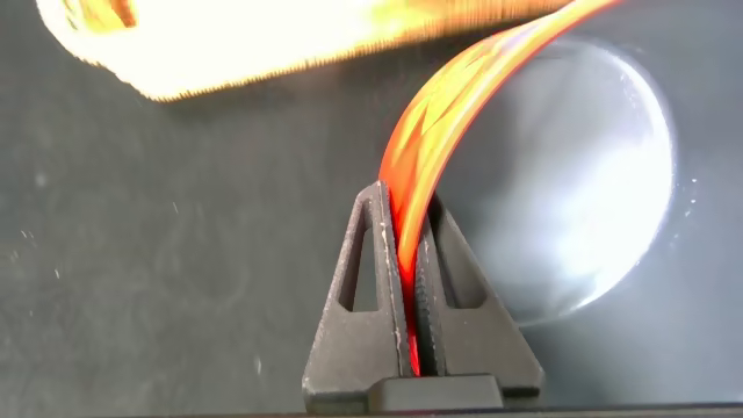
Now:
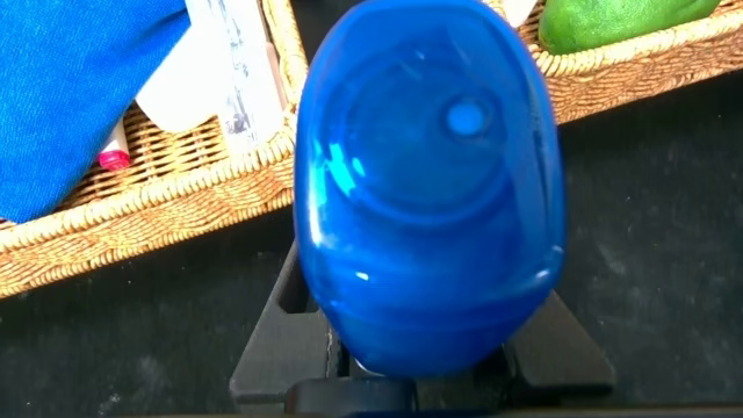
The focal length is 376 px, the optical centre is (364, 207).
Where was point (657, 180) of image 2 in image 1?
out of view
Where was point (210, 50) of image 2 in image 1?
out of view
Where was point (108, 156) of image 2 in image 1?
out of view
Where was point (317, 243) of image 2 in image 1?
moved
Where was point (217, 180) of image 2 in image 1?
out of view
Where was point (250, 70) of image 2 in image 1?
out of view
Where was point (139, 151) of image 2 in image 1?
out of view
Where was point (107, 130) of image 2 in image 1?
out of view
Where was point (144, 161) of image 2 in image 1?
out of view
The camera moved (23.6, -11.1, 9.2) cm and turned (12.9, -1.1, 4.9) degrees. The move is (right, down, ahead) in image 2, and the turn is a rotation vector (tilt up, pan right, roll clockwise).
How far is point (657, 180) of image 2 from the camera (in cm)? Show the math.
Same point in image 1: out of view, so can't triangulate
Estimated depth ≈ 21.7 cm
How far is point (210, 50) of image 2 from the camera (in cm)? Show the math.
Same point in image 1: out of view, so can't triangulate
Estimated depth ≈ 17.6 cm
